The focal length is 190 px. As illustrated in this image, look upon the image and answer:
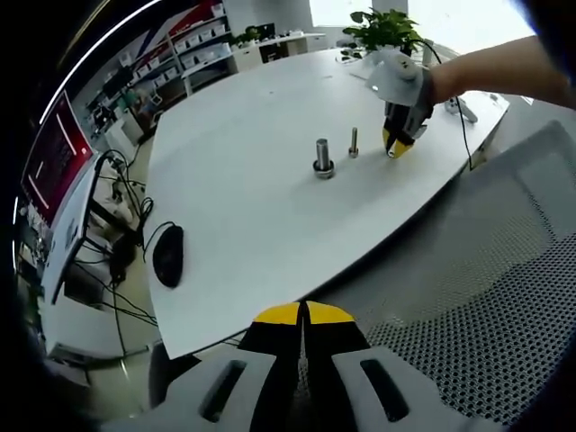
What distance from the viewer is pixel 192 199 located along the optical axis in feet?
1.142

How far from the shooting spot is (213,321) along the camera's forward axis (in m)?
0.224

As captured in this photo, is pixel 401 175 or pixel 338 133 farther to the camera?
pixel 338 133

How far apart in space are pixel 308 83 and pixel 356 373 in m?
0.764

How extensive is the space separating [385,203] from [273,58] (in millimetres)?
3707

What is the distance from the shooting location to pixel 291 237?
10.81 inches

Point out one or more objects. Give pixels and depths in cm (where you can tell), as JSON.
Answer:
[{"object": "slim stud", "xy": [354, 142], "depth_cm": 31.5}, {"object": "thick stud", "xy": [322, 159], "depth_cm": 29.2}, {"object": "mesh chair", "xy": [486, 270]}, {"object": "black mouse", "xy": [168, 256], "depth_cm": 25.8}, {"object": "potted plant", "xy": [387, 31]}]

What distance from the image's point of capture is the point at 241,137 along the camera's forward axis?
429mm

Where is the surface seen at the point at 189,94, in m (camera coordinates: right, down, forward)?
(-1.880, -2.116, 2.292)

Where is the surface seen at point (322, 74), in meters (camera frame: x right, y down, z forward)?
(0.093, -0.604, 0.622)

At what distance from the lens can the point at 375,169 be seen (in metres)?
0.316

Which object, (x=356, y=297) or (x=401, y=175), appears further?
(x=401, y=175)

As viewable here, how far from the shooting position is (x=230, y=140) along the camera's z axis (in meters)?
0.430

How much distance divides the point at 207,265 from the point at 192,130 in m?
0.510

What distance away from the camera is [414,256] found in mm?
237

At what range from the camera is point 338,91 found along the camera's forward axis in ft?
1.663

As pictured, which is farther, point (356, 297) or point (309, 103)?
point (309, 103)

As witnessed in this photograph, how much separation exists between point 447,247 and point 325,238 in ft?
0.656
